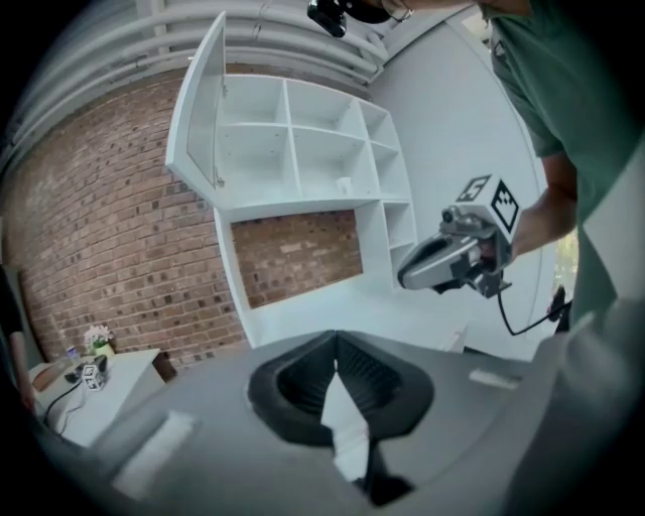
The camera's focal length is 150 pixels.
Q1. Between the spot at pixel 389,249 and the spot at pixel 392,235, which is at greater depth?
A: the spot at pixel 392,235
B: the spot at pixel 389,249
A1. A

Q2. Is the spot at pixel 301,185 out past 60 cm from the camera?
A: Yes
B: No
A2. A

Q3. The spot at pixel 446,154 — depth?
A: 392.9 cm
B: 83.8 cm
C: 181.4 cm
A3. B

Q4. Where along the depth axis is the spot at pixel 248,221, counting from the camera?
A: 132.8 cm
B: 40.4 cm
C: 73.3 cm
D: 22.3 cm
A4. C

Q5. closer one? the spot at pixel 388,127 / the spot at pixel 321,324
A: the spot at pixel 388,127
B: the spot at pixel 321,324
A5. B

